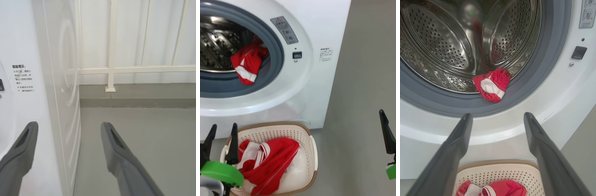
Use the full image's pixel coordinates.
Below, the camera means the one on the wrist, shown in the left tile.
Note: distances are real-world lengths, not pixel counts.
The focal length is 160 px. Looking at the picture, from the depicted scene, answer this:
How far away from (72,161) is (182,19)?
0.986 meters

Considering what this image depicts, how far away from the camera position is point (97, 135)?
825 mm

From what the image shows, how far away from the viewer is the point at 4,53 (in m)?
0.216

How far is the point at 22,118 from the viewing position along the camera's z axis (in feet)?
0.879

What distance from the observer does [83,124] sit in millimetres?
904

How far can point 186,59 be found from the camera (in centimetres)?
115.5

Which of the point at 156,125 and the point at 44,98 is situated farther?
the point at 156,125

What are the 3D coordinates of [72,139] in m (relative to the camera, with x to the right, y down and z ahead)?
(-0.080, 0.131, 0.488)

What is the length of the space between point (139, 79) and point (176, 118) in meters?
0.371

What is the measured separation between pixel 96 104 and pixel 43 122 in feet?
2.661

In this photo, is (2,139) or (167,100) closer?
(2,139)

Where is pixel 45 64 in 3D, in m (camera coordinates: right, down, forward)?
(-0.083, -0.053, 0.241)

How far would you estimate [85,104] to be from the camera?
1.081 meters

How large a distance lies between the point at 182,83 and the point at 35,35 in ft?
4.087

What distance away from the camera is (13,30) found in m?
0.203

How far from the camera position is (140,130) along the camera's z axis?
0.890m

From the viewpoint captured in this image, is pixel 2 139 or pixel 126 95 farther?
pixel 126 95

